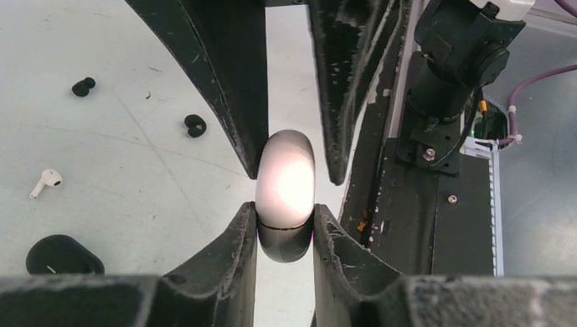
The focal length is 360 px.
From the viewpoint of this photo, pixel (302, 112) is seventeen inches away.
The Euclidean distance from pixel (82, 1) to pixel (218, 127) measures twelve inches.
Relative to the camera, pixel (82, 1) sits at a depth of twenty-one inches.
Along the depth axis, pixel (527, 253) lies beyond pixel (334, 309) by eleven inches.
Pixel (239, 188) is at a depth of fourteen inches.
